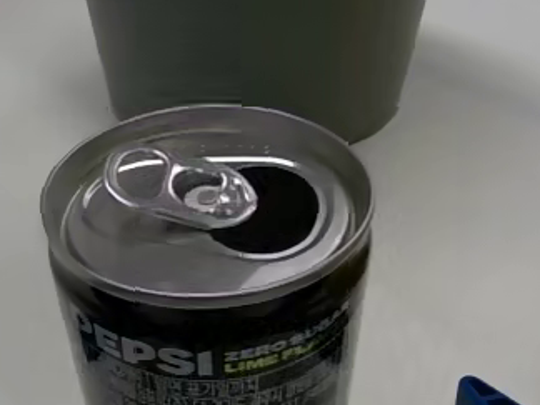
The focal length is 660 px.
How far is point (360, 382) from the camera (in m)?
0.201
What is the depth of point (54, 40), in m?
0.433
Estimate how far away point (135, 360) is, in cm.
9.4
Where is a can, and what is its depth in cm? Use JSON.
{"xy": [210, 304], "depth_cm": 8.6}
